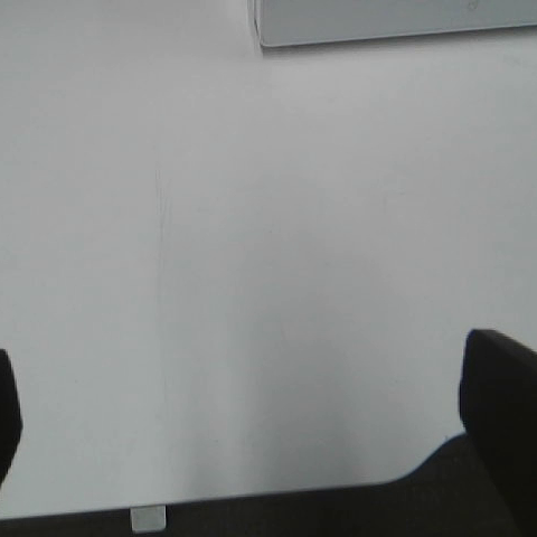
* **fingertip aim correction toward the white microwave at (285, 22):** Right by 4.1 centimeters, then up by 8.1 centimeters.
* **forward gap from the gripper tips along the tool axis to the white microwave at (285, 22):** 39.3 centimeters.
